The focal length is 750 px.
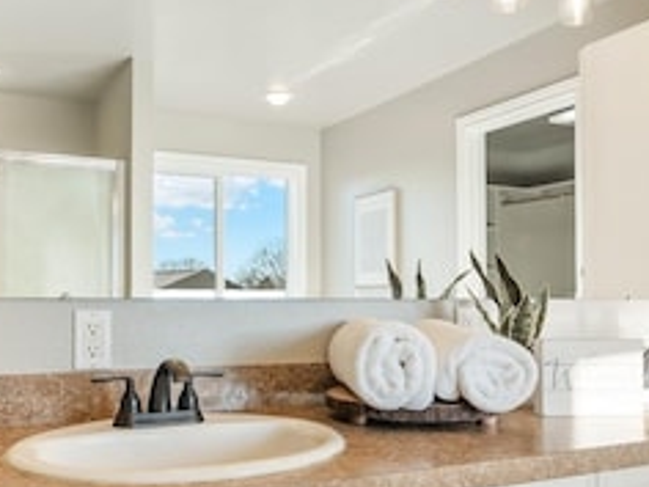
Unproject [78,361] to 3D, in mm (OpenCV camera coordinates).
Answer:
(-479, 231, 1408)

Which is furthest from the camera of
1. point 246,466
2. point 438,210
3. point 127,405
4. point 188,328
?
point 438,210

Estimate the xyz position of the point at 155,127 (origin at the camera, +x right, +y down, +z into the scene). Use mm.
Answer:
(-351, -232, 1538)

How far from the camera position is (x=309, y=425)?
4.39 feet

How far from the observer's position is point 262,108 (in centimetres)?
166

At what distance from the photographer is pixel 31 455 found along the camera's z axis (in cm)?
104

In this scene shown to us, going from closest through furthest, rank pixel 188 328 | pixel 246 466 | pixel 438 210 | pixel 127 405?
pixel 246 466 < pixel 127 405 < pixel 188 328 < pixel 438 210

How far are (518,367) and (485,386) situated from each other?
9 centimetres

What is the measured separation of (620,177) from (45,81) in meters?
1.57

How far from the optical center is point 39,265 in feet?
4.57

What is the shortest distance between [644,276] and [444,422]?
1085 millimetres

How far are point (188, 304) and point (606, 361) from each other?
2.82 feet

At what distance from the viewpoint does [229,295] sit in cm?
159

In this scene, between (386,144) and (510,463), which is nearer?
(510,463)

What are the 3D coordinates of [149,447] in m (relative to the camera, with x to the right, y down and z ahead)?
(-0.31, 0.36, 1.27)

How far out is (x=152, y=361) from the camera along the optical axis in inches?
58.8

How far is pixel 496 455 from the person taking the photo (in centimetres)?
115

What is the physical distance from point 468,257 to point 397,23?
592mm

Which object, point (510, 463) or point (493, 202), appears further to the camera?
point (493, 202)

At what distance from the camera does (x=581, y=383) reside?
5.10 ft

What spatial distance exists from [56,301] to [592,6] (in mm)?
1621

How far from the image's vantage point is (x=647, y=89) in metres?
2.28
